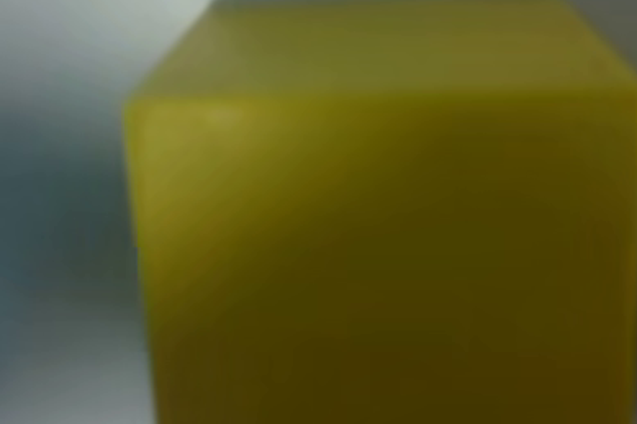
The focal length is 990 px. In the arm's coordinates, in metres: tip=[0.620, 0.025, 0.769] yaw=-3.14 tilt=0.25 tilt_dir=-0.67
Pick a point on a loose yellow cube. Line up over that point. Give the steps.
Loose yellow cube: at (390, 248)
Spot straight below the gripper: (266, 365)
Gap right in the picture ≈ 0.014 m
Gap up in the picture ≈ 0.024 m
Picture right, in the arm's axes = (cos(yaw), sin(yaw)) = (cos(-3.14), sin(-3.14)) = (-1.000, -0.002)
Picture up, in the arm's axes = (-sin(yaw), cos(yaw)) = (0.002, -1.000)
Move = gap right * picture right + gap up * picture up = 0.014 * (-1.000, -0.002) + 0.024 * (0.002, -1.000) = (-0.014, -0.024) m
Goal = tip + move = (0.620, 0.025) + (-0.014, -0.024) = (0.606, 0.001) m
Length of the move = sqrt((-0.014)^2 + (-0.024)^2) = 0.028 m
Lined up already (within 0.02 m)? 0.028 >= 0.02, so no
